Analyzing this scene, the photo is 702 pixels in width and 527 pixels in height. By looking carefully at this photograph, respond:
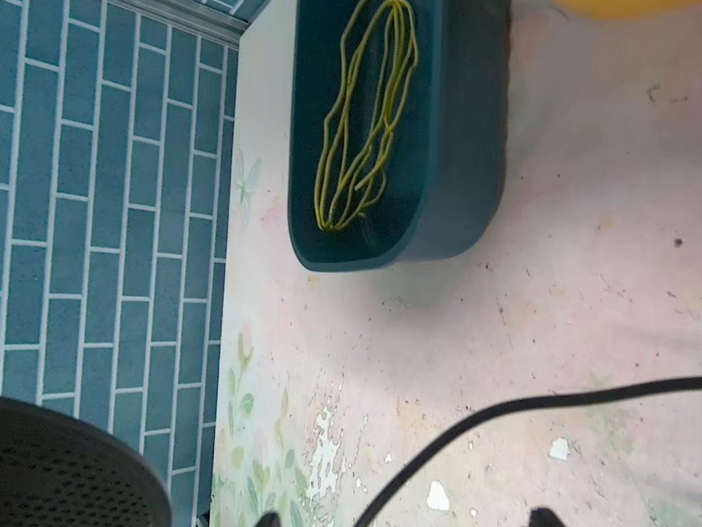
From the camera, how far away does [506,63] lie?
0.809 feet

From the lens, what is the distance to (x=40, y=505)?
0.150m

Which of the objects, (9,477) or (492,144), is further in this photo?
(492,144)

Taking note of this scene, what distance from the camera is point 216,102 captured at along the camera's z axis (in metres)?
0.749

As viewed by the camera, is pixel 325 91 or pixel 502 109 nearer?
pixel 502 109

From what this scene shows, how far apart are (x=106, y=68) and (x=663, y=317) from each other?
73.7cm

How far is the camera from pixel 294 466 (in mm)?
451

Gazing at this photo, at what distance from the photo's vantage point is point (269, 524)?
8.8cm

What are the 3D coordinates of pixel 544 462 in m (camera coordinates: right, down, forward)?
(0.099, 0.095, 0.212)

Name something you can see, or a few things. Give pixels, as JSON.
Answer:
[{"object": "black cord", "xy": [455, 430]}]

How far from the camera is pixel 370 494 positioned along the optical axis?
0.338 m

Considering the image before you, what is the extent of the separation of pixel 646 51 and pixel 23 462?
0.892ft

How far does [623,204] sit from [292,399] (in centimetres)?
36.8

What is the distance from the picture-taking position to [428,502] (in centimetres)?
28.1

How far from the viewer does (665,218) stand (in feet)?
0.569

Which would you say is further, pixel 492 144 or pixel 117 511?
pixel 492 144

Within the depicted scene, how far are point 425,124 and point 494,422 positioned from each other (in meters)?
0.190

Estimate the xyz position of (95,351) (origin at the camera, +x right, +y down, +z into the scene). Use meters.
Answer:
(-0.352, 0.118, 0.660)
